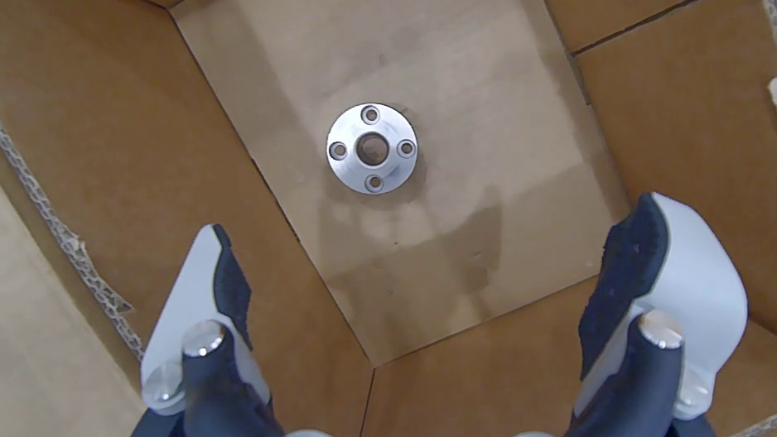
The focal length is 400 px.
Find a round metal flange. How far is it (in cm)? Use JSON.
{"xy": [371, 145], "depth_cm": 24.8}
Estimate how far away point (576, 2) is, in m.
0.212
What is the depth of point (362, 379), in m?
0.275
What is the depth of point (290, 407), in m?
0.190
